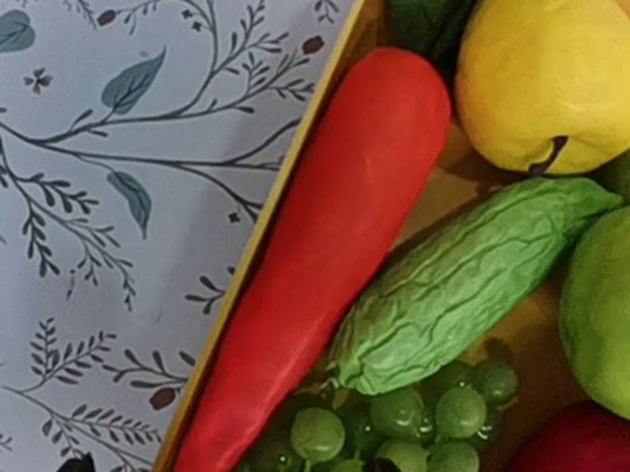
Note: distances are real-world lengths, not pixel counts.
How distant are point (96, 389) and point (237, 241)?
80mm

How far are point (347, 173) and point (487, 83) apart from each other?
5.8 centimetres

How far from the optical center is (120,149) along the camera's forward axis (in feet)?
0.70

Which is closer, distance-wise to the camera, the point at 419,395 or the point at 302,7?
the point at 419,395

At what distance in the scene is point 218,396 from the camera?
18.4cm

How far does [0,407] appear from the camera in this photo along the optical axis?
202 mm

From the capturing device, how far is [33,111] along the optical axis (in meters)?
0.21

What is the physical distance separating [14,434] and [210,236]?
0.11m

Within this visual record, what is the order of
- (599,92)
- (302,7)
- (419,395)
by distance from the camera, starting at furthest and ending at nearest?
1. (302,7)
2. (419,395)
3. (599,92)

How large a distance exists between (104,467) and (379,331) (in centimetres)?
12.0

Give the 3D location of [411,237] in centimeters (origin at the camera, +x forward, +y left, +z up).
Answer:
(23.0, -3.8, -0.1)

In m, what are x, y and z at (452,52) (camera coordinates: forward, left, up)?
(0.217, -0.055, 0.069)

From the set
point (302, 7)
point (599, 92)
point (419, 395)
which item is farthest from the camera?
point (302, 7)

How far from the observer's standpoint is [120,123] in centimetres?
21.4

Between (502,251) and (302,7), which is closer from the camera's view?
(502,251)

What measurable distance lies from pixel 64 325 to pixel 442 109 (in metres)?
0.16

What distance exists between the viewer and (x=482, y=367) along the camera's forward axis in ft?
0.73

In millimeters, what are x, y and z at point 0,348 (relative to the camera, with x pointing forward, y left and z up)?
(203, 120, -46)

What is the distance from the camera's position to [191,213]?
21.9 cm

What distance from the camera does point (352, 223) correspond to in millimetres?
190

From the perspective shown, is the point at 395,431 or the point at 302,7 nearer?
the point at 395,431

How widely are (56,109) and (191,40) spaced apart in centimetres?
6.0

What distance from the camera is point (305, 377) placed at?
0.679ft
